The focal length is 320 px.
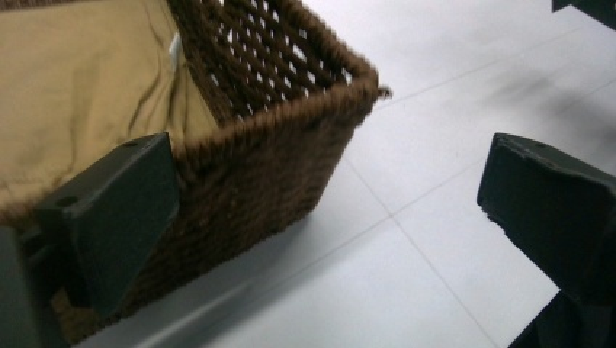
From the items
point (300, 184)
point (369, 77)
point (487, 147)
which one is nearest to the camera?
point (369, 77)

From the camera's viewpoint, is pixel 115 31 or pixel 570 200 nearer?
pixel 570 200

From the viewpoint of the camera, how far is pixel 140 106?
20.7 centimetres

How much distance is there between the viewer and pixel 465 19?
43.0 centimetres

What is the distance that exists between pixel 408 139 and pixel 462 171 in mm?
53

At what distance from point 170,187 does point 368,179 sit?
0.621ft

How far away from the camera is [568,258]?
0.07 meters

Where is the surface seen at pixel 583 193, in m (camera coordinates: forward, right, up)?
(0.062, 0.055, -0.004)

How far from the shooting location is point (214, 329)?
174mm

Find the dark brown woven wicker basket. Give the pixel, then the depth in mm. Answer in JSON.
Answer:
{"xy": [291, 155], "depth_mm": 136}

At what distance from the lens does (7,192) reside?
0.16 metres

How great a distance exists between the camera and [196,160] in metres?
0.10

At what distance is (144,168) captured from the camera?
0.07 m

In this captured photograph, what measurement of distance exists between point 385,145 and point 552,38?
14.57 inches

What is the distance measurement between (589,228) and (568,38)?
0.55 metres

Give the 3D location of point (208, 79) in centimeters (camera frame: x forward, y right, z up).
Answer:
(27.4, -8.7, 8.3)

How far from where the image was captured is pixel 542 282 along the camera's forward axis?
227mm
